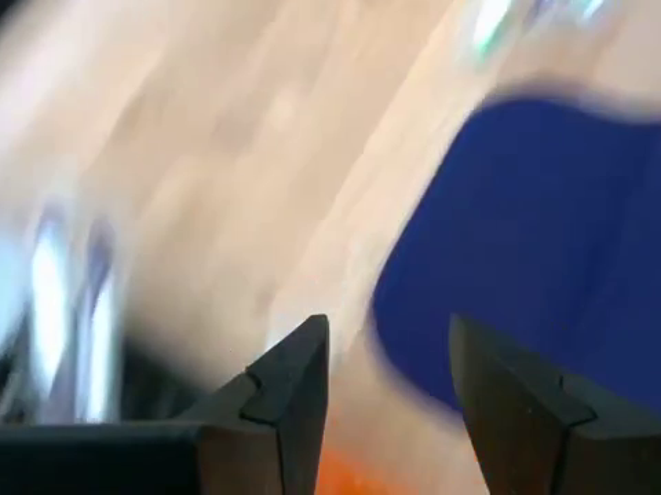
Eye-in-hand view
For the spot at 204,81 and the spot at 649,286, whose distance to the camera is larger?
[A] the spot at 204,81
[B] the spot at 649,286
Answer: [A]
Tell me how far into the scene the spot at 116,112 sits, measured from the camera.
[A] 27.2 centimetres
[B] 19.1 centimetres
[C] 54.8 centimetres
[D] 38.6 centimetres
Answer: [A]
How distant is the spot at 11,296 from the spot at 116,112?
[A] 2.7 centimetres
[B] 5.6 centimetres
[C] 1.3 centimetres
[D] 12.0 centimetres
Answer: [D]
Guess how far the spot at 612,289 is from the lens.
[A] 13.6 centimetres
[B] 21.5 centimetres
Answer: [B]
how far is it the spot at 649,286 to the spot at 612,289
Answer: 1.8 centimetres
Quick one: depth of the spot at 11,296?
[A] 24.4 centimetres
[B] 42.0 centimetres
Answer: [A]
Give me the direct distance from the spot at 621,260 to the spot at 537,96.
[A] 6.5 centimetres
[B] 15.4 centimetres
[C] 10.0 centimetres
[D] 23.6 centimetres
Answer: [C]
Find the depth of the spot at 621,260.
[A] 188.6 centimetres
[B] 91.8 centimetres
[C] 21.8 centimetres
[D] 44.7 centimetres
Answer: [C]
